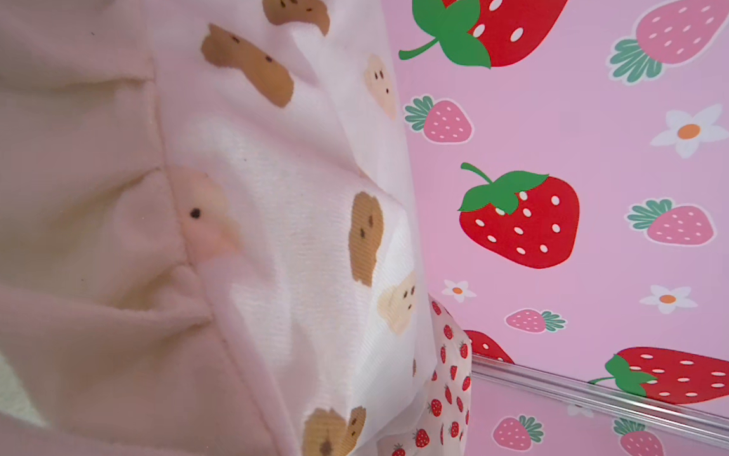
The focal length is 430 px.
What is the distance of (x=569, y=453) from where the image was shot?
85.8 centimetres

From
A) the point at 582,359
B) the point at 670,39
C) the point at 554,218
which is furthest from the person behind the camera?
the point at 582,359

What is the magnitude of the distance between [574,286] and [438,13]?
46.7 cm

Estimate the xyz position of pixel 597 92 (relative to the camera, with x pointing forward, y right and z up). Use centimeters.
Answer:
(56.3, 25.8, 14.2)

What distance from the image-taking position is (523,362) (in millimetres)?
943

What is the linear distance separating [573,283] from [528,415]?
30.6 centimetres

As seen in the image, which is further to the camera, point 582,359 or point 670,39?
point 582,359

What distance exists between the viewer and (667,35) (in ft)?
1.671

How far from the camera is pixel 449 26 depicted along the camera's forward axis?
0.558 m

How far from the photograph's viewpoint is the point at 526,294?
81.3 centimetres

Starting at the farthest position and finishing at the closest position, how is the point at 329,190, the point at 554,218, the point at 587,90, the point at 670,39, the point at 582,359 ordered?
the point at 582,359
the point at 554,218
the point at 587,90
the point at 670,39
the point at 329,190

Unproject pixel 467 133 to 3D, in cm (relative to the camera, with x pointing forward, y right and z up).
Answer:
(64.6, 13.5, 12.0)

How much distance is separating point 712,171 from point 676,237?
3.95 inches

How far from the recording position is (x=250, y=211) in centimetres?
12.8

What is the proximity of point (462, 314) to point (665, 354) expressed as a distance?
318mm

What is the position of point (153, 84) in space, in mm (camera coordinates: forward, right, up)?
(122, -64, 41)

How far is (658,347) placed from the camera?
31.19 inches

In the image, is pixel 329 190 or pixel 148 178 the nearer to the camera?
pixel 148 178

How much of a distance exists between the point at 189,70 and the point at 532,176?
1.959ft

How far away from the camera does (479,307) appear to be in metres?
0.881

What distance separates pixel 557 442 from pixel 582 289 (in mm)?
309

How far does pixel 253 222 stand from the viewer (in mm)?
127

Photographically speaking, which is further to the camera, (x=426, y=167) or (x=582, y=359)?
(x=582, y=359)
